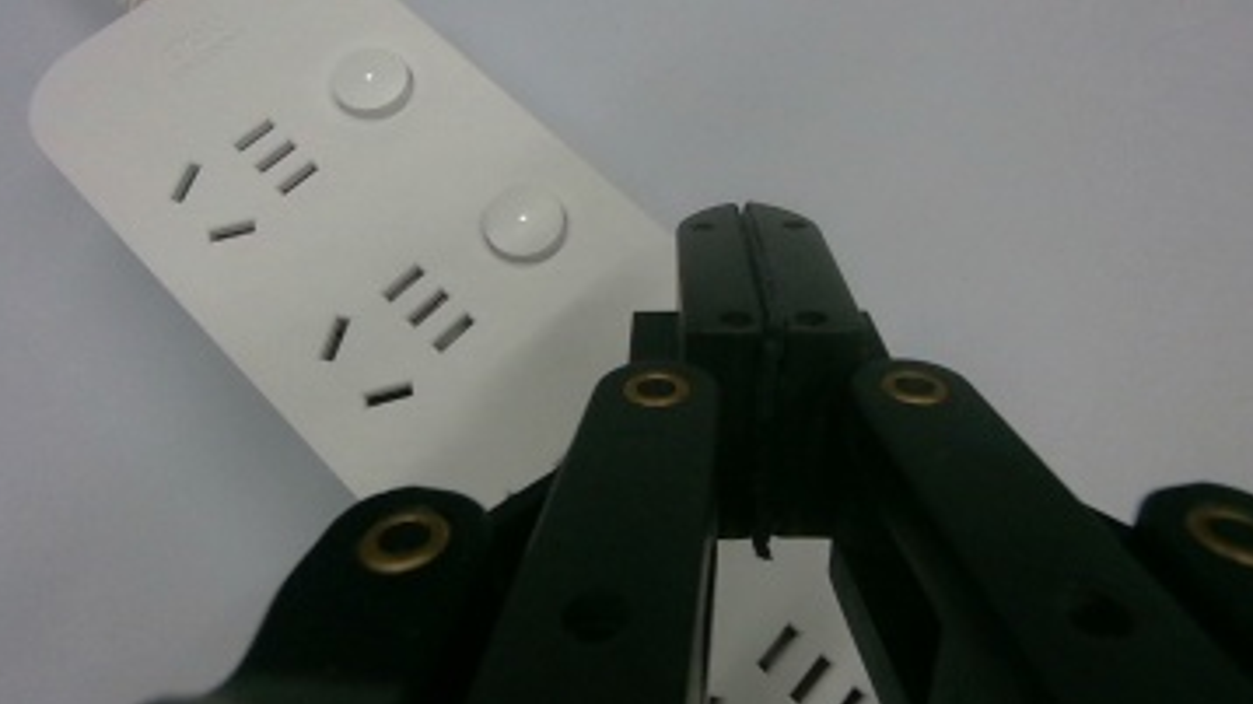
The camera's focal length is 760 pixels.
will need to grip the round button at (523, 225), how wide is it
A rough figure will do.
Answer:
15 millimetres.
